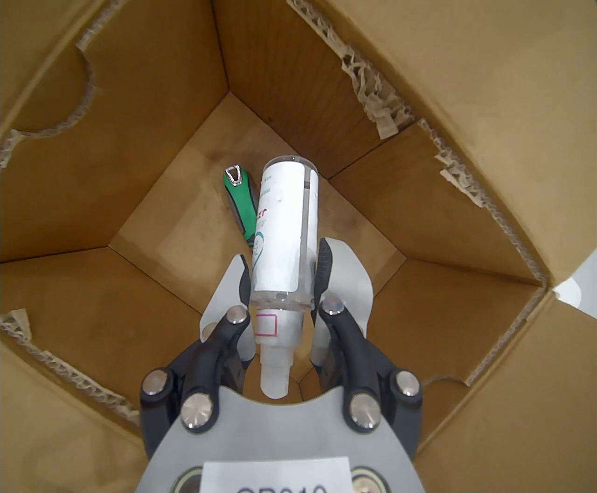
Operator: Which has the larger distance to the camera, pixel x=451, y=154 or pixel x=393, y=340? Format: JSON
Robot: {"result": "pixel x=393, y=340"}
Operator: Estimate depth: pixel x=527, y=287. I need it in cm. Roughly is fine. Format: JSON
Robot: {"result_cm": 16}
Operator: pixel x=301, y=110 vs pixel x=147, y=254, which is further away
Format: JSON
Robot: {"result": "pixel x=147, y=254"}
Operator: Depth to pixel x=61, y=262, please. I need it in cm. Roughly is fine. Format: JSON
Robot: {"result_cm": 19}
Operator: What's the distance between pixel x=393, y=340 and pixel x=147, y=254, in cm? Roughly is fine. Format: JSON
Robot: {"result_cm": 29}
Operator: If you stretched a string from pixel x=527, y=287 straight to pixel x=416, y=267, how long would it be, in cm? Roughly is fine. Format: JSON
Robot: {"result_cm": 12}
